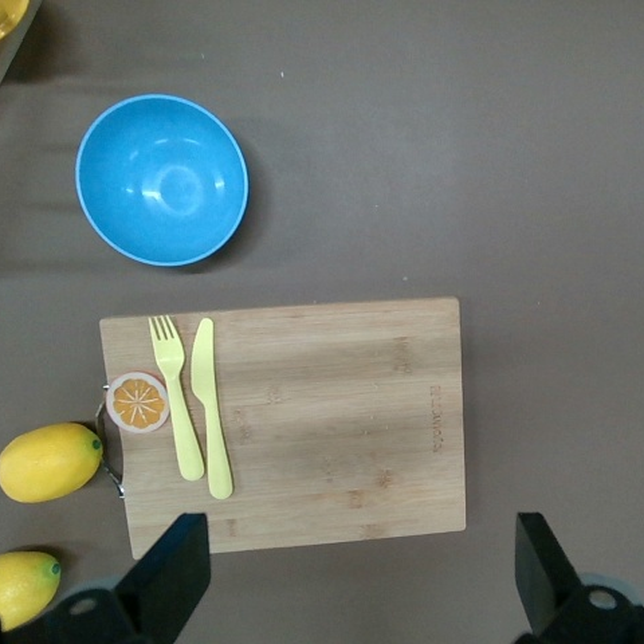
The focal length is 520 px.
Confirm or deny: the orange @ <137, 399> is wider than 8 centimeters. No.
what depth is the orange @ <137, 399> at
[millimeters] 474 millimeters.
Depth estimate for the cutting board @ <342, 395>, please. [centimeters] 49.5 centimeters.
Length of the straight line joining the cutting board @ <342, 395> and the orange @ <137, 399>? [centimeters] 18.7 centimeters.
